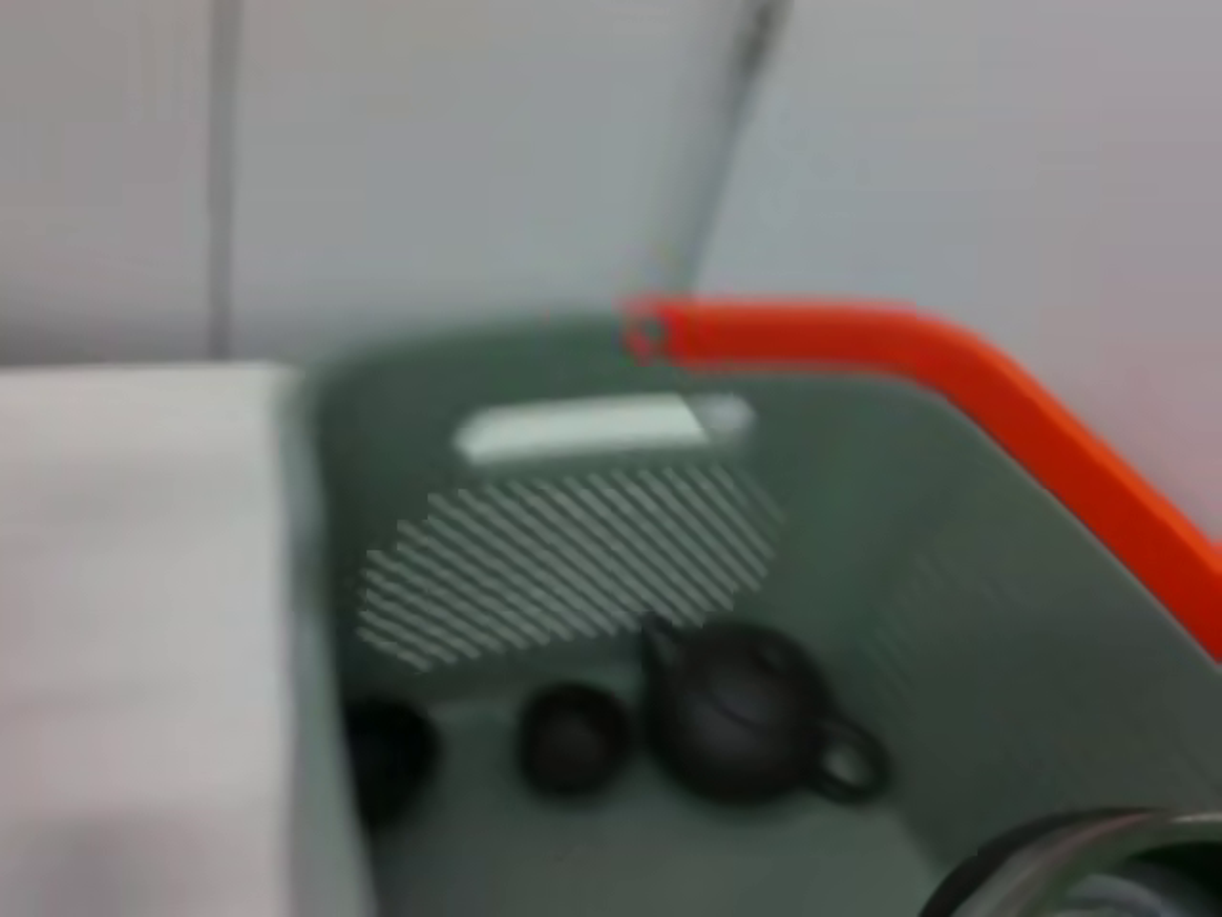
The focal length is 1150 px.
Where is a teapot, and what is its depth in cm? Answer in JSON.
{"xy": [749, 719], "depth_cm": 44.8}
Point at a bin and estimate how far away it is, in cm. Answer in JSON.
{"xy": [571, 574], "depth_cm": 45.1}
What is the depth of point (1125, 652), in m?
0.369
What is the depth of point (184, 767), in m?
0.433
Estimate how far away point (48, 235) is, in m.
0.572
